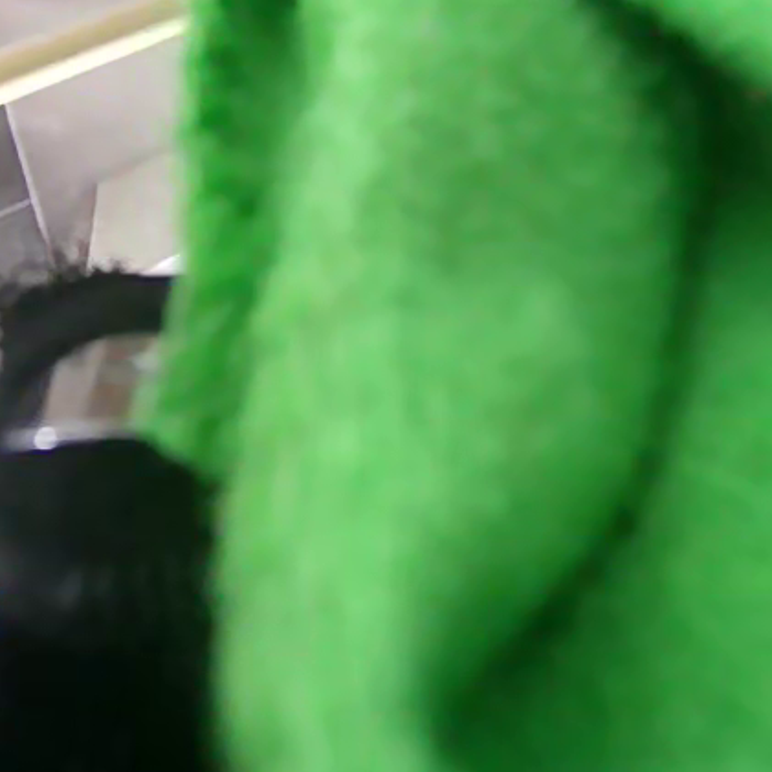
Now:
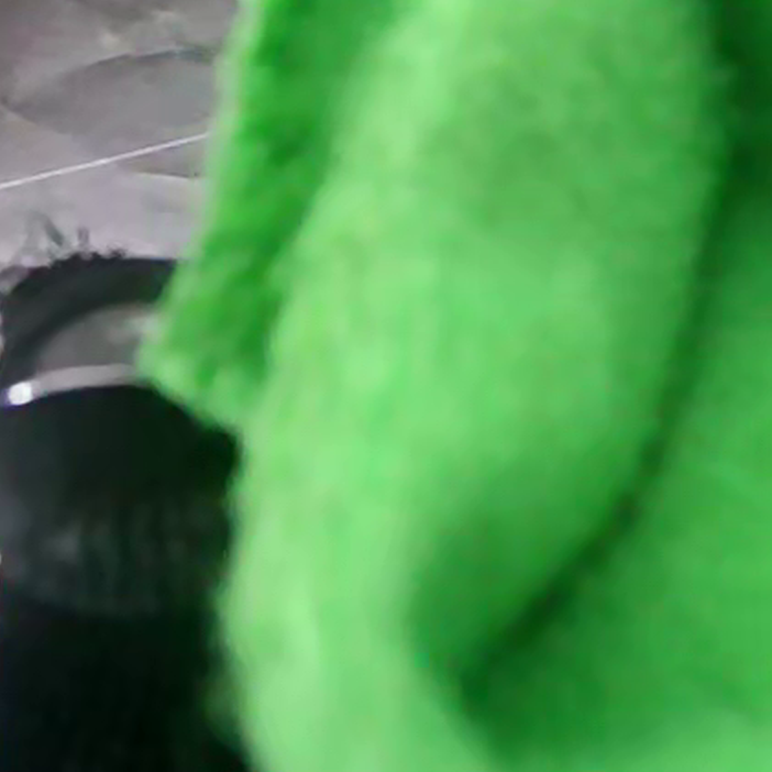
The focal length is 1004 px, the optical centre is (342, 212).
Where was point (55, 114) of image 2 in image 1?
out of view
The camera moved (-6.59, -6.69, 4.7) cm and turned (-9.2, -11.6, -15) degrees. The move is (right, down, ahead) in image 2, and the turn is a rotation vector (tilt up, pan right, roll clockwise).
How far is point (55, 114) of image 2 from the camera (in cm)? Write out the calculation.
Same point in image 1: out of view, so can't triangulate
Depth by eye ≈ 48.9 cm
